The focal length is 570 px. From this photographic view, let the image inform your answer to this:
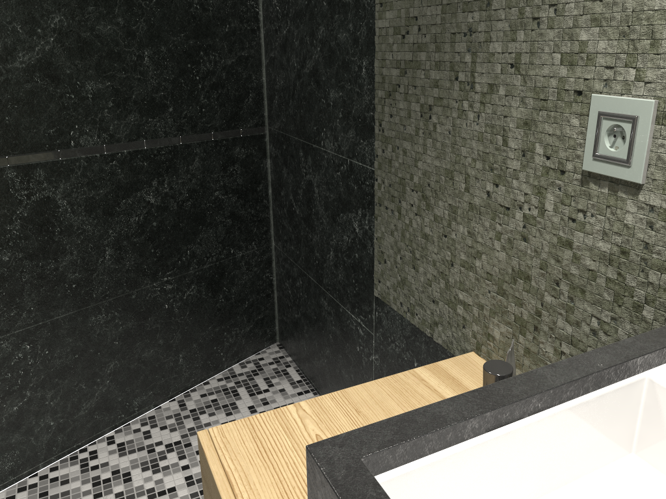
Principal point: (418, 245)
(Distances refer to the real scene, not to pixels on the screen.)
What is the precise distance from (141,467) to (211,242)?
2.93ft

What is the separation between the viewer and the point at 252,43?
2371 mm

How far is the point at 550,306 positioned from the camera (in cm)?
112

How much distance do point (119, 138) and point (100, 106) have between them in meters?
0.12

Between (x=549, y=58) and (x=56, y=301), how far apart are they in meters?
1.76

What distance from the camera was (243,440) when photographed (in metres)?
1.04

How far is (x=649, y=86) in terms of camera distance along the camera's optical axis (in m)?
0.87

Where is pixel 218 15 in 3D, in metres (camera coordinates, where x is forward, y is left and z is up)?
(2.21, 0.77, 0.89)

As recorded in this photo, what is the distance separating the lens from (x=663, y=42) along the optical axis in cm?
84

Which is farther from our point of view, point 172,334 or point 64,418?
point 172,334

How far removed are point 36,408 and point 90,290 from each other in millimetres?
420

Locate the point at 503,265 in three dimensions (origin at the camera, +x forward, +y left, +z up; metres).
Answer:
(1.23, -0.18, -0.04)

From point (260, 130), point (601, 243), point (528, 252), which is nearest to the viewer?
point (601, 243)

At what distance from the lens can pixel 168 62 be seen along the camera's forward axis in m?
2.06

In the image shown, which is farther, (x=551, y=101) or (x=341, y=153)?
(x=341, y=153)

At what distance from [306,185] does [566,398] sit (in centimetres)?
171

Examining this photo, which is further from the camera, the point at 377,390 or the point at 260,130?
the point at 260,130

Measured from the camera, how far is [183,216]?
225 cm

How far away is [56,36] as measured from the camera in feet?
5.70

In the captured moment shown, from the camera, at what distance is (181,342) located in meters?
2.36

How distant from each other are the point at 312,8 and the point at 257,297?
137cm

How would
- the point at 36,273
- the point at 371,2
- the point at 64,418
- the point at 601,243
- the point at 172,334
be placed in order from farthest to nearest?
1. the point at 172,334
2. the point at 64,418
3. the point at 36,273
4. the point at 371,2
5. the point at 601,243

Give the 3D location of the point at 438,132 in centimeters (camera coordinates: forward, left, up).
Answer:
(137, -5, 27)
